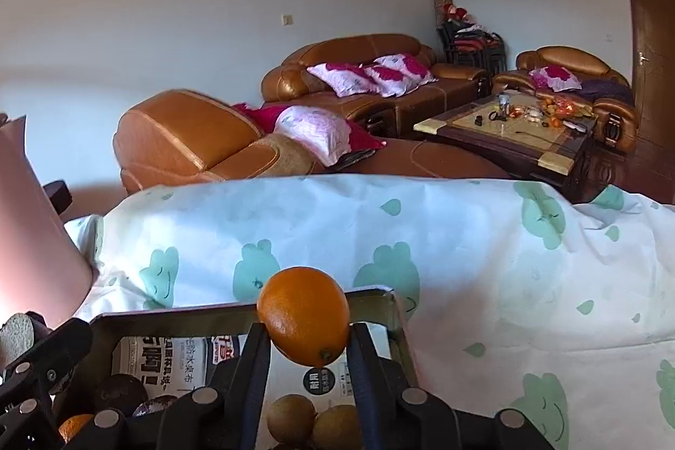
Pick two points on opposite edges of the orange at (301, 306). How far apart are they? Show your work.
Physical span ~ 3.8 cm
Endpoints: (279, 270), (334, 360)
Apparent span = sqrt((334 - 279)**2 + (360 - 270)**2) = 105 px
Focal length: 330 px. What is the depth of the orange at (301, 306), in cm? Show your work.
Depth = focal length * physical span / apparent span = 330 * 3.8 / 105 = 11.9 cm
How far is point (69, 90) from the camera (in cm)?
153.6
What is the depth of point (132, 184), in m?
1.641
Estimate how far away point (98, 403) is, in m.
0.156
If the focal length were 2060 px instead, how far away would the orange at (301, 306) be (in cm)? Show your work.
Depth = focal length * physical span / apparent span = 2060 * 3.8 / 105 = 74.6 cm
